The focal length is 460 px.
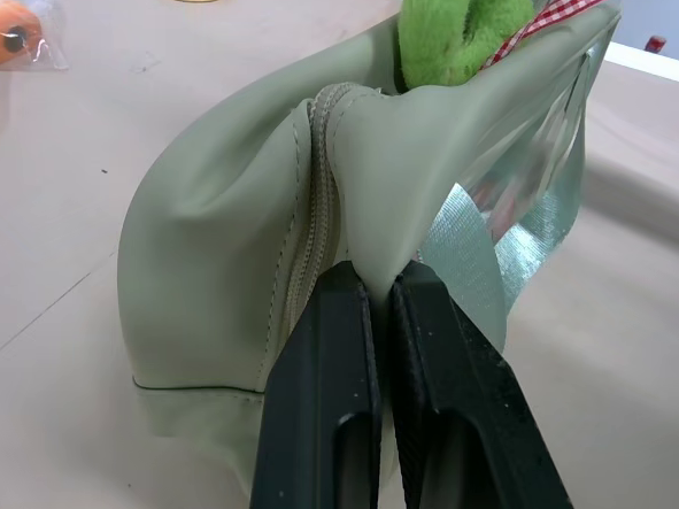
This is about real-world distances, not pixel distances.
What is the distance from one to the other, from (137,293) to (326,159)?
62 millimetres

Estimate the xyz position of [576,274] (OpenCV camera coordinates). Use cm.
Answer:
(15.7, 1.3, 30.3)

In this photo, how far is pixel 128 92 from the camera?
0.379m

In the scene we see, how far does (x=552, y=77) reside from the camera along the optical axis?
0.141 metres

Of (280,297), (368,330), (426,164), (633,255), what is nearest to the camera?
(368,330)

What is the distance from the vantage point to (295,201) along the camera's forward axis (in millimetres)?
104

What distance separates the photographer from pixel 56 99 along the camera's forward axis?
35.7cm

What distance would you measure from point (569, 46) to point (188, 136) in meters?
0.119

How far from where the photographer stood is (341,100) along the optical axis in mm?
106

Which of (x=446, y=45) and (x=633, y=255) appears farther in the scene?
(x=633, y=255)

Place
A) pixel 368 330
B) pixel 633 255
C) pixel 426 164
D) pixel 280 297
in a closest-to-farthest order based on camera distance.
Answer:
pixel 368 330 < pixel 426 164 < pixel 280 297 < pixel 633 255

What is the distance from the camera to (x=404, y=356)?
6.9cm

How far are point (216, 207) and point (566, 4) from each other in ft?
0.413

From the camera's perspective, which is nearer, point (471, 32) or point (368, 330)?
point (368, 330)

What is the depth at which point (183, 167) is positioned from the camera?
10.9 centimetres

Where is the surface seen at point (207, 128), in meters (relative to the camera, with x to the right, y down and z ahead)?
(-0.033, -0.031, 0.111)

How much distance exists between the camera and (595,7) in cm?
14.8

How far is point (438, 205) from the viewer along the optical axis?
0.315 ft

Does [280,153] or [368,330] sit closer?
[368,330]

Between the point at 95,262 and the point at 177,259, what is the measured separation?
0.171 metres

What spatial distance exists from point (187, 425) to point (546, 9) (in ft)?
0.567

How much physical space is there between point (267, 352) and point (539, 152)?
0.422ft

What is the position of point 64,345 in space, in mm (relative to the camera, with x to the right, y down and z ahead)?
(-133, 44, 216)
